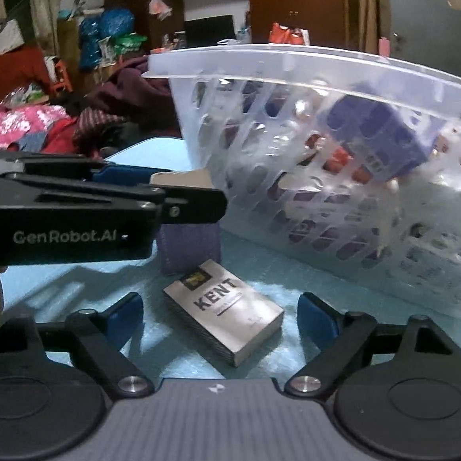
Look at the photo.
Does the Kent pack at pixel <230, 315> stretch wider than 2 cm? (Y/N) Y.
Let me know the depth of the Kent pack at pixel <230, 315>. 14.1 cm.
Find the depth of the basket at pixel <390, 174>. 12.2 cm.
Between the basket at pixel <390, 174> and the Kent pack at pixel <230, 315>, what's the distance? 10.4 cm.
